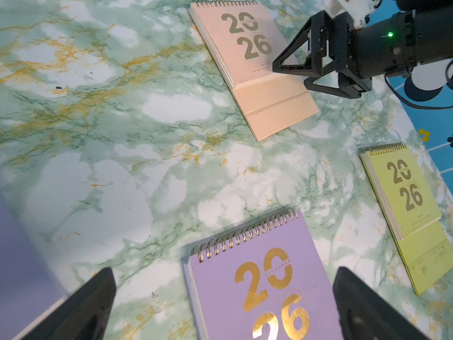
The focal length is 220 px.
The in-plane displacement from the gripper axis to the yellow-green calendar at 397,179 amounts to 12.3 inches right and 5.1 inches down.
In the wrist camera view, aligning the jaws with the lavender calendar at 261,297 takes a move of 1.6 inches right and 5.1 inches down.
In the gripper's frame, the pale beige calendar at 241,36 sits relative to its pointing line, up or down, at 3.2 inches up.
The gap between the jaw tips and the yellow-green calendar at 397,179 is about 17.0 inches.
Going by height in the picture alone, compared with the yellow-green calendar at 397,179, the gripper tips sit lower.
